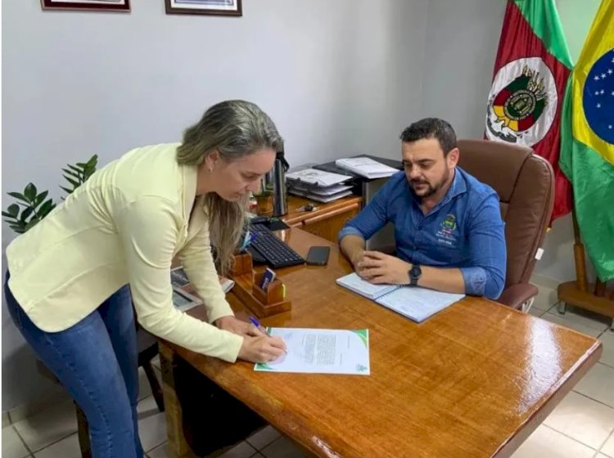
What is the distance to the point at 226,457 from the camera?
1898mm

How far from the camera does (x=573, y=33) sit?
2693 millimetres

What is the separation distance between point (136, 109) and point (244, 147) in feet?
3.99

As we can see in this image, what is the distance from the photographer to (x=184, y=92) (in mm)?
2230

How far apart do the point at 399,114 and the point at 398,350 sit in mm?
2369

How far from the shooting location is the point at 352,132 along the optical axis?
3021 millimetres

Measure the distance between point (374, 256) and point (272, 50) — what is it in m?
1.38

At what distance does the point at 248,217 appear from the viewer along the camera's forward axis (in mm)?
1755

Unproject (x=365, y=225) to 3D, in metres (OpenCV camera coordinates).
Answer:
(0.23, -0.01, 1.96)

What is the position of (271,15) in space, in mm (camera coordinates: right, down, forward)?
(-172, -1032, 2430)

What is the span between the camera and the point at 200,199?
127 centimetres

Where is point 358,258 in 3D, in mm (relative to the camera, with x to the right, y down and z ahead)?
(172, 96, 1661)

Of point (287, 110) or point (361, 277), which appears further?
point (287, 110)

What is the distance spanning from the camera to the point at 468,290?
1.49 meters

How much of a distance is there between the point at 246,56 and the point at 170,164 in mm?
1448

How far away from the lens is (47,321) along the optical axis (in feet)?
3.87

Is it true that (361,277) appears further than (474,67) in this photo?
No

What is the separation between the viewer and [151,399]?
2252 millimetres

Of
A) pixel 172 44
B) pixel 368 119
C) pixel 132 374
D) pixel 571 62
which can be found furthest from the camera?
pixel 368 119

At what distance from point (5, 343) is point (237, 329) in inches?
49.9

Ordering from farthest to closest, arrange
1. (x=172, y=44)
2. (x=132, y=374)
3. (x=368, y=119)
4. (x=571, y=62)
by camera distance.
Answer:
(x=368, y=119) → (x=571, y=62) → (x=172, y=44) → (x=132, y=374)

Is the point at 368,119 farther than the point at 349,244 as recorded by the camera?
Yes

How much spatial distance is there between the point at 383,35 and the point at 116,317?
234 centimetres
